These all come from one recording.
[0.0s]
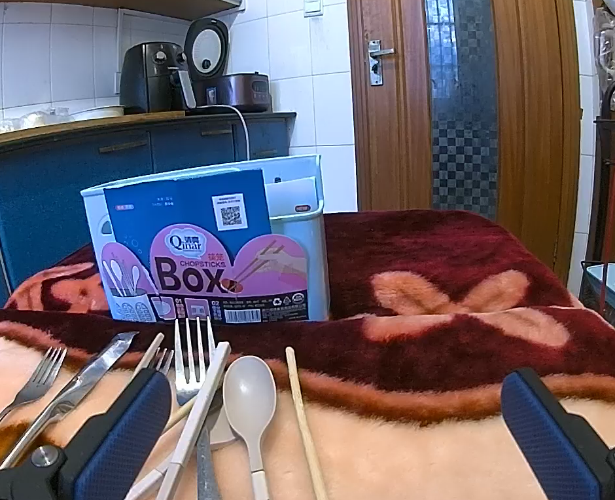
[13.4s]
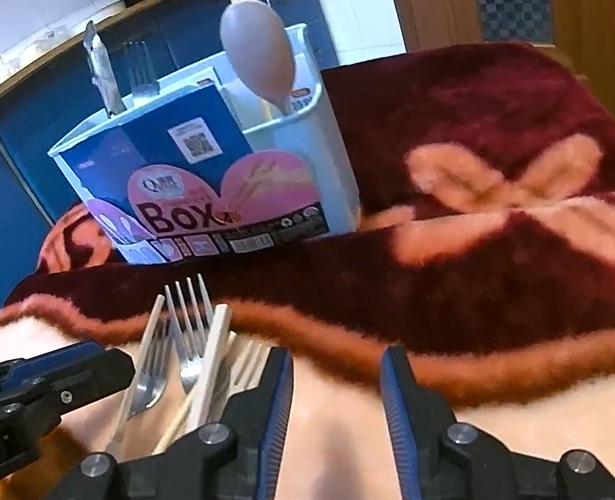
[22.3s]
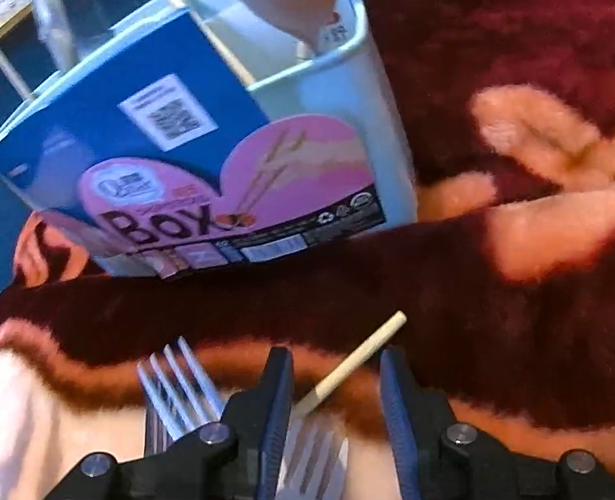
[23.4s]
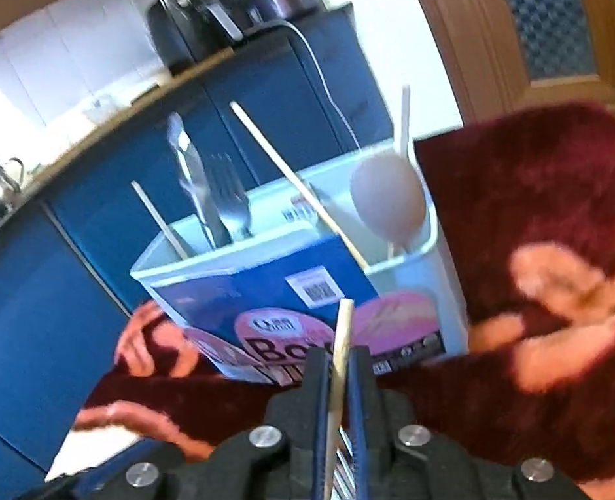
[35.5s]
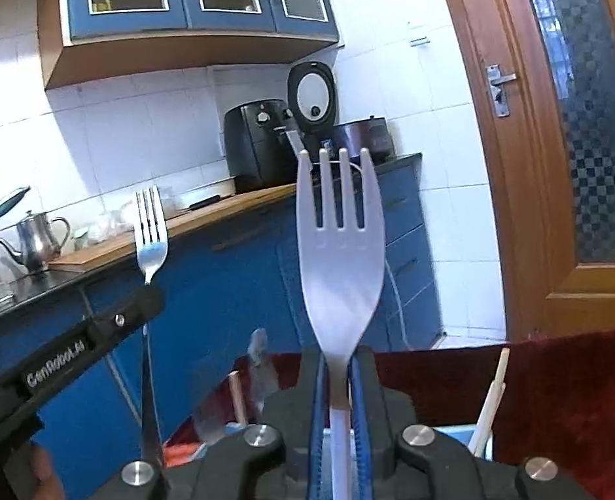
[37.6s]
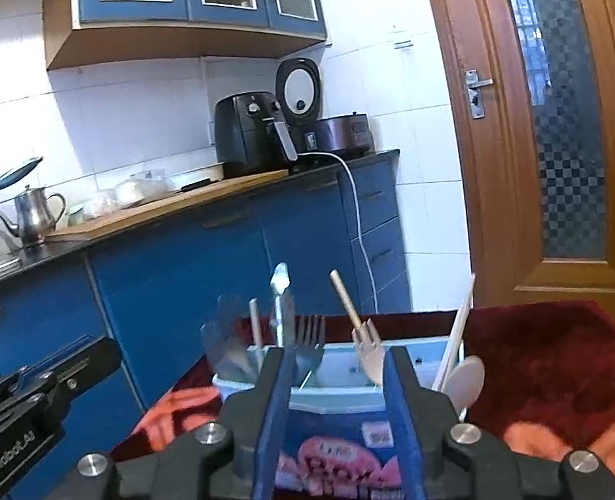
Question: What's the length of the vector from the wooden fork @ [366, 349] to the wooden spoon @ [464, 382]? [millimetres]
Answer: 107

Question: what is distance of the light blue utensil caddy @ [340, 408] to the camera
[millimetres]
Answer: 236

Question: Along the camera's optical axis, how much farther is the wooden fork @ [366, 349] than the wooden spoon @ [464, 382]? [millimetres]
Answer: 98

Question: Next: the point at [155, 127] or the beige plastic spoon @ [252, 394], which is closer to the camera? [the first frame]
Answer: beige plastic spoon @ [252, 394]

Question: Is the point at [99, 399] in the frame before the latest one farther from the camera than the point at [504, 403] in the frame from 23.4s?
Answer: yep

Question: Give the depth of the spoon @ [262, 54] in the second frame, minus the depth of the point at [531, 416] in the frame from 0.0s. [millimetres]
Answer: 73

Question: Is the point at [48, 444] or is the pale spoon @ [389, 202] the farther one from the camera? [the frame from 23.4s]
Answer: point at [48, 444]

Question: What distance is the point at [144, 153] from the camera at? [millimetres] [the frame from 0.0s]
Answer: 952

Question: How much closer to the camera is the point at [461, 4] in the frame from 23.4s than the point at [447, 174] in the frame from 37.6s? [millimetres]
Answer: 392

